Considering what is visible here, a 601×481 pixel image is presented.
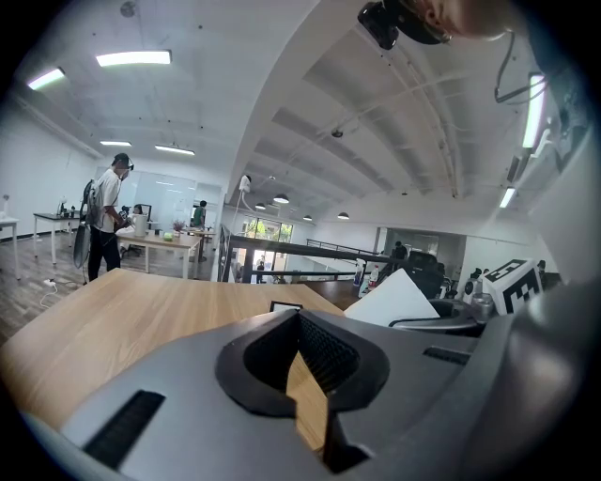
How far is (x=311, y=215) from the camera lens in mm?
6389

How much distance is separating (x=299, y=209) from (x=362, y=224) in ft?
9.606

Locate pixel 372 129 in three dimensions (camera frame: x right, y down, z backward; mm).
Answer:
(1498, -2273, -2260)

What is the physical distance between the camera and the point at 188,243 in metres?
1.492

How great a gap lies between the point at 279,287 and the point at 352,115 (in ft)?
10.356

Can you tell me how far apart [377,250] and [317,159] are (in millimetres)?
4564

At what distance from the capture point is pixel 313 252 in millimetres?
1191

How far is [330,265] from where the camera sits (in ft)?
20.090

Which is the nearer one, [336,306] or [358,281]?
[336,306]

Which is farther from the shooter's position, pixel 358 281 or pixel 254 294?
pixel 358 281

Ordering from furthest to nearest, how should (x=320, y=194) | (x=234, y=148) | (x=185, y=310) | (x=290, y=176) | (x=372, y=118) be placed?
(x=320, y=194)
(x=290, y=176)
(x=234, y=148)
(x=372, y=118)
(x=185, y=310)

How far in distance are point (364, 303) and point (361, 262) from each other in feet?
3.748

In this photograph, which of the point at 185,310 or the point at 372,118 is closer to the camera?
the point at 185,310

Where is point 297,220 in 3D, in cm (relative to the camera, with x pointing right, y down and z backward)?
(-7.4, -90.6, -631.7)

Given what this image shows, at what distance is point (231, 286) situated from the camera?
709 millimetres

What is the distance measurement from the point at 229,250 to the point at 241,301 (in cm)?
39.2

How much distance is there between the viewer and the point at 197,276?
2371 millimetres

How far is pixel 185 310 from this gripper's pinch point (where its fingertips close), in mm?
542

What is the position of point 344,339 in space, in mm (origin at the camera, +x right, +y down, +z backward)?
(22, 47, -58)

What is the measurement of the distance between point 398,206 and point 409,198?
1.769 feet

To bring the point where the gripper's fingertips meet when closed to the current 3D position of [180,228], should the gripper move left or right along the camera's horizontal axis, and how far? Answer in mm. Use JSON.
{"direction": "left", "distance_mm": 1700}

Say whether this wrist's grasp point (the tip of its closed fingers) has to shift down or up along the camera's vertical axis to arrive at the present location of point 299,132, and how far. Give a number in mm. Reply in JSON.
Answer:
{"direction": "up", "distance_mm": 2610}

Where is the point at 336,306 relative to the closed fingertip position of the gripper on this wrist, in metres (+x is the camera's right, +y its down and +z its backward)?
(0.200, 0.313, -0.615)

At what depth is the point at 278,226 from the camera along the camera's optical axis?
5.911 metres

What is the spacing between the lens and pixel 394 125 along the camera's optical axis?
2044mm

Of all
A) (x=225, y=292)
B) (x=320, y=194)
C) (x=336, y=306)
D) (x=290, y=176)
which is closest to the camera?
(x=225, y=292)

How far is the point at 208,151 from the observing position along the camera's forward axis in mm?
3955
